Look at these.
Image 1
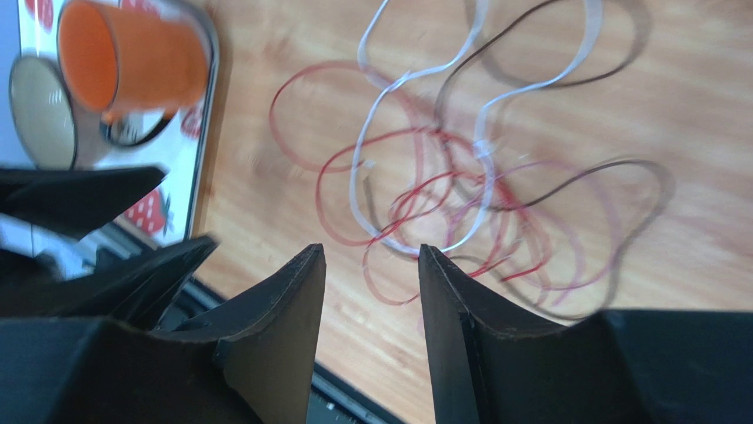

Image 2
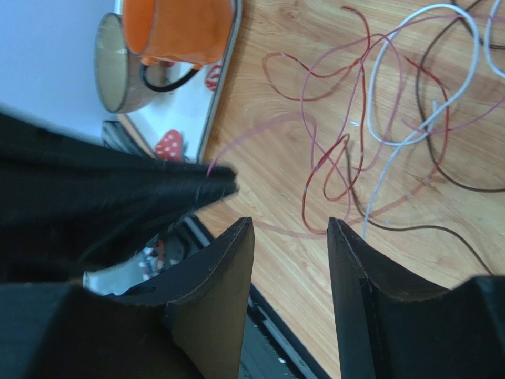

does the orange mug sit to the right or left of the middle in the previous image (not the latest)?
left
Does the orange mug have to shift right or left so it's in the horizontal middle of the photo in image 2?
right
